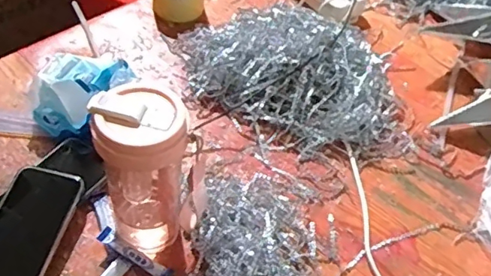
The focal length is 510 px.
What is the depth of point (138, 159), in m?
0.46
